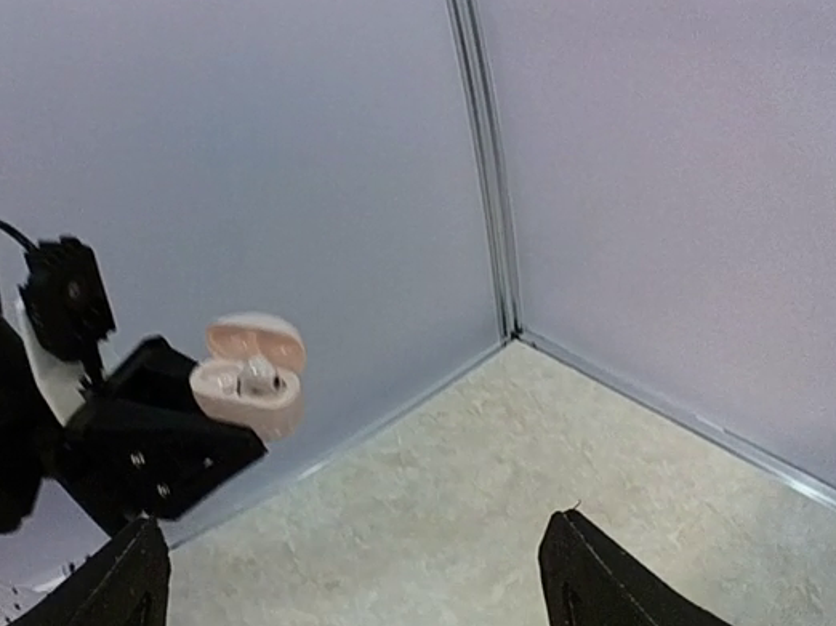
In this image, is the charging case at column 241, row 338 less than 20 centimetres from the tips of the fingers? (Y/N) Y
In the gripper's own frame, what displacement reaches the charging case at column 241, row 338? left: 4.4 centimetres; down: 3.0 centimetres; forward: 12.4 centimetres
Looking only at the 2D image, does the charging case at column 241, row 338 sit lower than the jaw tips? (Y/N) N
